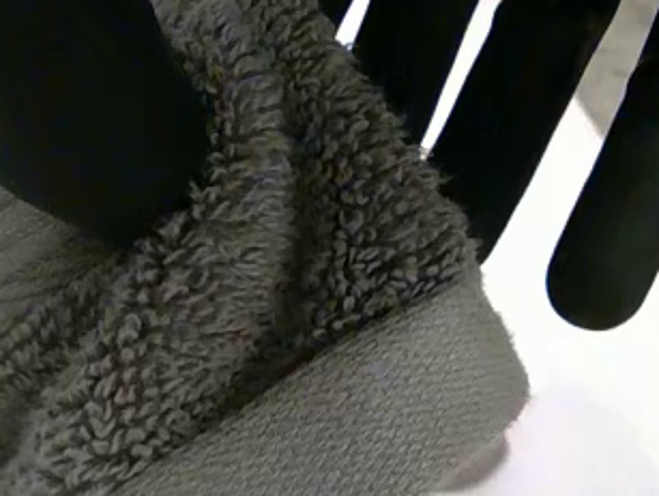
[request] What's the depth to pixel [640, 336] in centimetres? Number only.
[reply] 45.7
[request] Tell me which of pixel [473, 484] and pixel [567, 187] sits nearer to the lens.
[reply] pixel [473, 484]
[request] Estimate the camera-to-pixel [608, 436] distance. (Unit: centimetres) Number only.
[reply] 37.7
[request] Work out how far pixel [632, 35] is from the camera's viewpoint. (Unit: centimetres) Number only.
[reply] 55.3
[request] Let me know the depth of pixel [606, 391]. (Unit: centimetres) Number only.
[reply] 39.8
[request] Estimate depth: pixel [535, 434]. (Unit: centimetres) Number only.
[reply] 33.9
